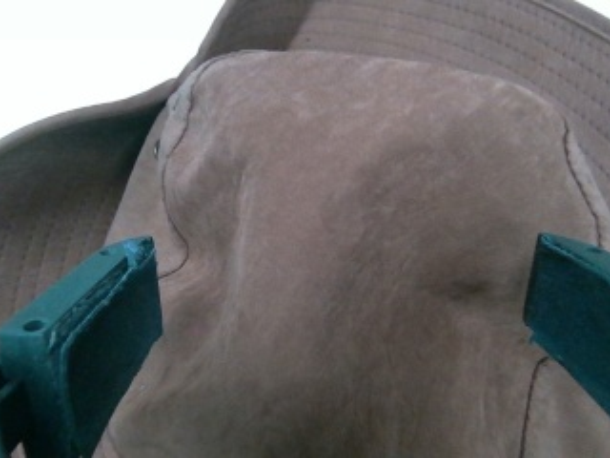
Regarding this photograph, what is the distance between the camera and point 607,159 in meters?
0.214

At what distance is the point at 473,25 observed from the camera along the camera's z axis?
0.236 meters

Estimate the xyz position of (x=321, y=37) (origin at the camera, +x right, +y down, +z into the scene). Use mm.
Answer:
(9, -109, 234)

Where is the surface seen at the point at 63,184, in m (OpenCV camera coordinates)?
(-0.106, -0.020, 0.178)

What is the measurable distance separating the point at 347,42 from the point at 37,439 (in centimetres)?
23.2

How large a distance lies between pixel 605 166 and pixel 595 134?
1.8 cm

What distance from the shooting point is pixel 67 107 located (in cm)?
24.6

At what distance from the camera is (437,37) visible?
0.777ft

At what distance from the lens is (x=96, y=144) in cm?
17.2

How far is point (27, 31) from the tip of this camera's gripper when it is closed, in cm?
27.7

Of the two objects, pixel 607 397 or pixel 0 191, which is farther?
pixel 0 191

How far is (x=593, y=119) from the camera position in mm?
220

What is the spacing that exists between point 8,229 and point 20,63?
144 millimetres

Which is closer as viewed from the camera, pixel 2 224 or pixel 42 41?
pixel 2 224

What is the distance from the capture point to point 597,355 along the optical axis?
0.077 m

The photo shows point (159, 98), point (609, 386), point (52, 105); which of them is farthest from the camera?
point (52, 105)

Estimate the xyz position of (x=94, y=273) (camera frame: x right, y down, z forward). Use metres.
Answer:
(-0.038, 0.008, 0.074)

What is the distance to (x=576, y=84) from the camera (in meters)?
0.225

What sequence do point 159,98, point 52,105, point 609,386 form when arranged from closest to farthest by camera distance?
point 609,386, point 159,98, point 52,105

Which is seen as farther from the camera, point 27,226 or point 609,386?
point 27,226

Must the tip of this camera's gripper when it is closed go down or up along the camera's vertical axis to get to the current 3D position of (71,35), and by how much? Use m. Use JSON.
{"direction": "up", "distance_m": 0.131}

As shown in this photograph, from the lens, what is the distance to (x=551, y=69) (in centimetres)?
22.8

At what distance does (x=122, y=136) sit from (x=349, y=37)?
0.140 metres

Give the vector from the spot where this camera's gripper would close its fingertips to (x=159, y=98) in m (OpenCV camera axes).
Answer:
(-0.066, -0.058, 0.049)

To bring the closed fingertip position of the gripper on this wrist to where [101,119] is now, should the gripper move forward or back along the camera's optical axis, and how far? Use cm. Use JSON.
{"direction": "forward", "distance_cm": 4.9}

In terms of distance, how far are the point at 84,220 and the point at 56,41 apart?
150 millimetres

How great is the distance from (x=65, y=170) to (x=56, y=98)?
10.4cm
